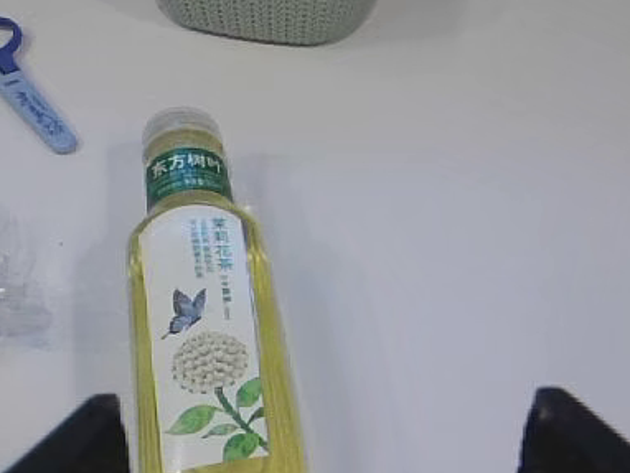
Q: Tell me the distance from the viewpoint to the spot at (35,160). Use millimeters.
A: I'd estimate 445 millimeters.
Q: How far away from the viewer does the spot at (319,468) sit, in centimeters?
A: Close to 34.5 centimeters.
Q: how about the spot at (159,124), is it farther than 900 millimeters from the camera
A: no
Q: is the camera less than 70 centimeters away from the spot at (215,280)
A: yes
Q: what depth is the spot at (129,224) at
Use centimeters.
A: I'd say 42.0 centimeters.
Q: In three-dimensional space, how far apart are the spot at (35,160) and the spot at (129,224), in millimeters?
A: ~71 millimeters
